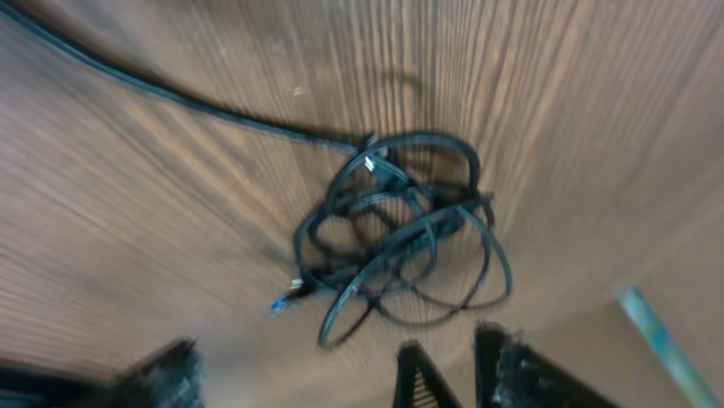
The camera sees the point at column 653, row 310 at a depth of 77 cm.
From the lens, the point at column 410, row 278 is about 37 cm away.
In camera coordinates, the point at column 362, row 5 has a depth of 15 cm.
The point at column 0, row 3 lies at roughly 11 cm from the camera.
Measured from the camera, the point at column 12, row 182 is 16 cm away.
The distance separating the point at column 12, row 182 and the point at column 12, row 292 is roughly 9 cm.
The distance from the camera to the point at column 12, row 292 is 21 cm.
